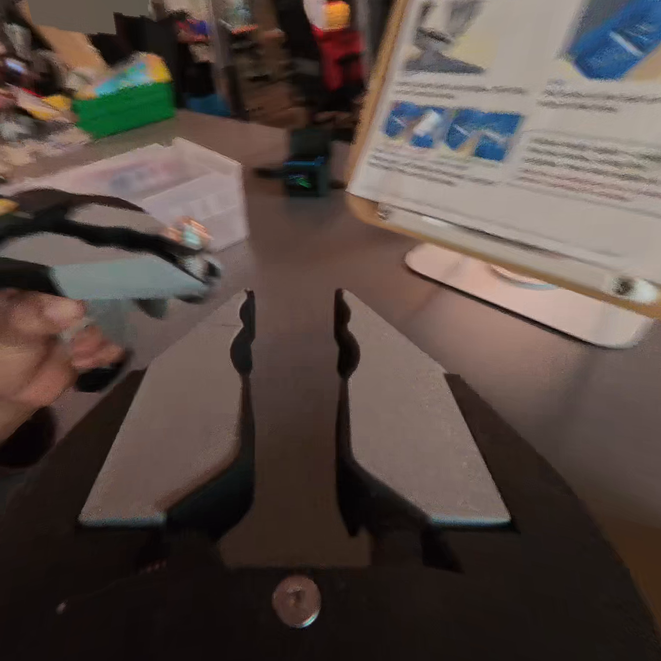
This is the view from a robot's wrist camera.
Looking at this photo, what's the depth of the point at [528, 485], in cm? Somewhere near 7.3 centimeters.
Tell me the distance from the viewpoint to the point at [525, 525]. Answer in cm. Roughly 6.6 centimeters.
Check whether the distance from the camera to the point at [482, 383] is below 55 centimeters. Yes.
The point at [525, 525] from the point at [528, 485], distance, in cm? Approximately 0.8 centimeters.
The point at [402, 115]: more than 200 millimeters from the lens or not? Yes.
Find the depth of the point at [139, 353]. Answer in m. About 0.390 meters from the camera.
